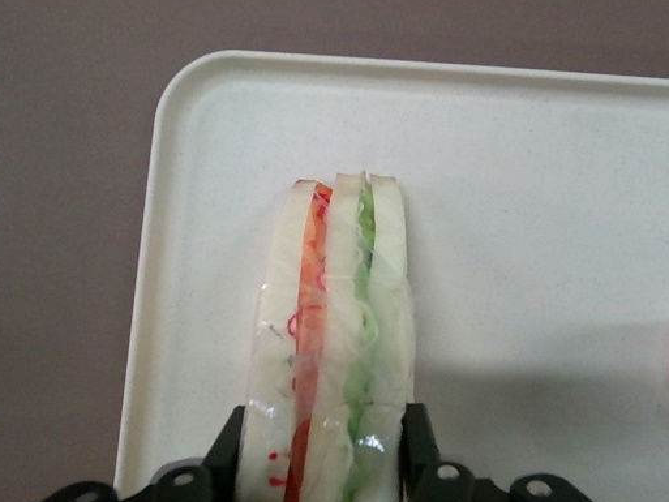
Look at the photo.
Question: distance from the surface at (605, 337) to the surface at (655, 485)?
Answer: 6.5 cm

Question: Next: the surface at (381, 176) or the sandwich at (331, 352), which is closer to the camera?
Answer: The sandwich at (331, 352)

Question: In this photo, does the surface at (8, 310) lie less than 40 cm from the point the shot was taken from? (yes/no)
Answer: Yes

